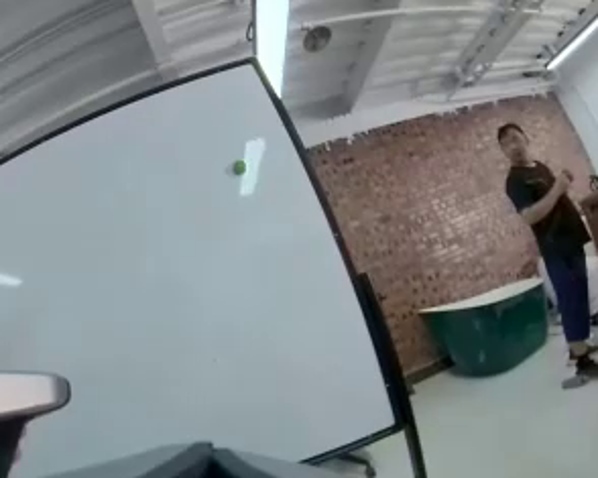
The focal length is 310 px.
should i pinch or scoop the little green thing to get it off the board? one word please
pinch
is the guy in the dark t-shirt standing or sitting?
he's standing
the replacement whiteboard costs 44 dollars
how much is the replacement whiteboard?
44 dollars
How far does the magnet at x=238, y=169 lie from the point of view of this shot? Use m.
0.66m
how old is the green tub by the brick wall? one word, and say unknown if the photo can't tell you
unknown
